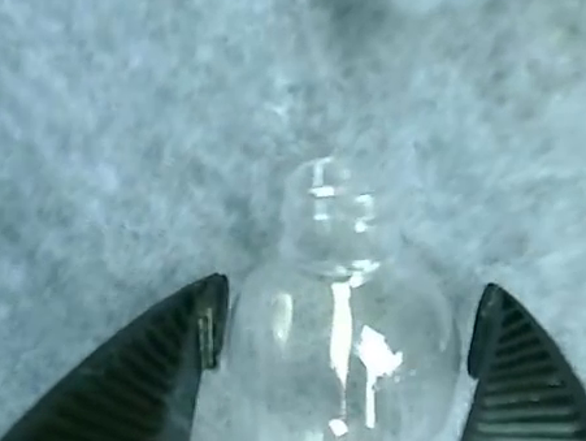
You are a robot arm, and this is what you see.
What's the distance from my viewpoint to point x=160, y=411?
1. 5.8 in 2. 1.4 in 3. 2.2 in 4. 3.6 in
4
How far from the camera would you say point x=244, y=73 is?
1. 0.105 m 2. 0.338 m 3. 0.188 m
1
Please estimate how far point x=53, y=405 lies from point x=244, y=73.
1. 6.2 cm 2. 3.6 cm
1
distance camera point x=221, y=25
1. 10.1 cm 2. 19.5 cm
1
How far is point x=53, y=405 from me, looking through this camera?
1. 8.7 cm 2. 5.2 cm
1
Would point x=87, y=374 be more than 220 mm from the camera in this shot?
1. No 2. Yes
1
